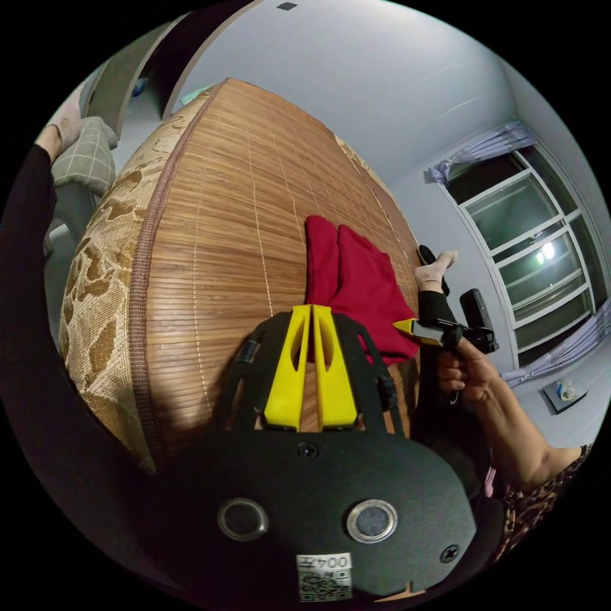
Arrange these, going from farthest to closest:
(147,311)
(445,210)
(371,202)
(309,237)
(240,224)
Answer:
(445,210), (371,202), (309,237), (240,224), (147,311)

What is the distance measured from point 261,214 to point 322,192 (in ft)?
1.078

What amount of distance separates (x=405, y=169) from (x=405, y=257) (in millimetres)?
3171

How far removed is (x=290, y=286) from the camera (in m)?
0.280

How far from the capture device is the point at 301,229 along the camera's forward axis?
35.3cm

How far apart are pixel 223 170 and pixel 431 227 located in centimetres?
338.7

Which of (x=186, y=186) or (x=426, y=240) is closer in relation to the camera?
(x=186, y=186)

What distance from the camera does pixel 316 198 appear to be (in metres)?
0.457

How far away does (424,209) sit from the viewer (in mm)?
2507

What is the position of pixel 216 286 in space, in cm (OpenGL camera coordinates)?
(-10.8, 3.0, -19.5)

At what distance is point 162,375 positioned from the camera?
0.421ft

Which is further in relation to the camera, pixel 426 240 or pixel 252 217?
pixel 426 240

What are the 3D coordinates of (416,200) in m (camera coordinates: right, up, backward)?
(1.990, 2.032, -2.569)

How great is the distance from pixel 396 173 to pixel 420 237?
143.4 cm

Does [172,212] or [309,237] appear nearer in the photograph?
[172,212]

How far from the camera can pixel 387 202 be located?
1.465 m

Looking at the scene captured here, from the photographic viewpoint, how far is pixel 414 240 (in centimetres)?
170.2

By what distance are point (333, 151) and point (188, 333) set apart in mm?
1395

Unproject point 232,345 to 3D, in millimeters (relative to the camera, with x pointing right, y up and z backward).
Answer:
(-83, -37, -188)

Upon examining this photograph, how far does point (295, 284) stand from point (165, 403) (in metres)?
0.238

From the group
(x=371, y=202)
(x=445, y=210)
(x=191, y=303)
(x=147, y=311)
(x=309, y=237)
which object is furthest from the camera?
(x=445, y=210)

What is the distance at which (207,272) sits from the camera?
19.2cm

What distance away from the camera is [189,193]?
0.198 meters
